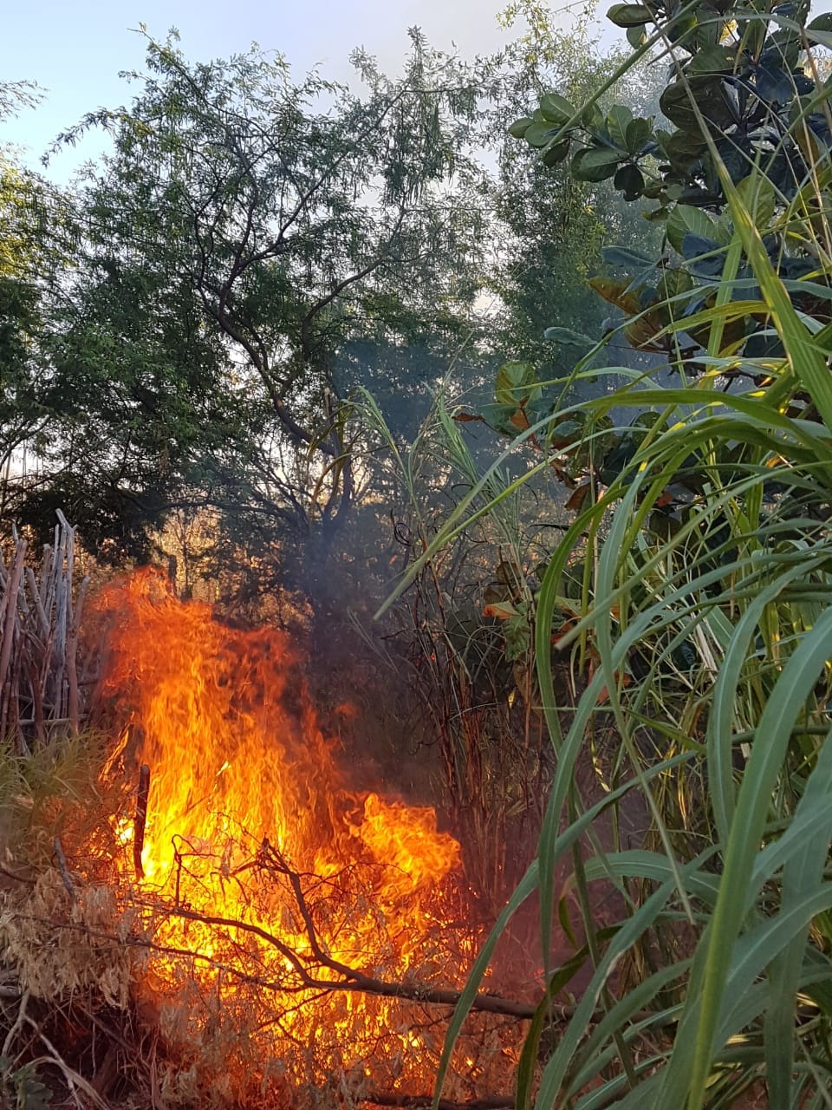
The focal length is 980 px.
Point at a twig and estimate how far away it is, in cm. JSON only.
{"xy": [139, 819], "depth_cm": 386.2}
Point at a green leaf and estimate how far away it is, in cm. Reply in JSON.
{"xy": [701, 98], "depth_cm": 229.7}
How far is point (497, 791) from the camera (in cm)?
339.0
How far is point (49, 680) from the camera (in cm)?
511.9
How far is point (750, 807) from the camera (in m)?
1.14
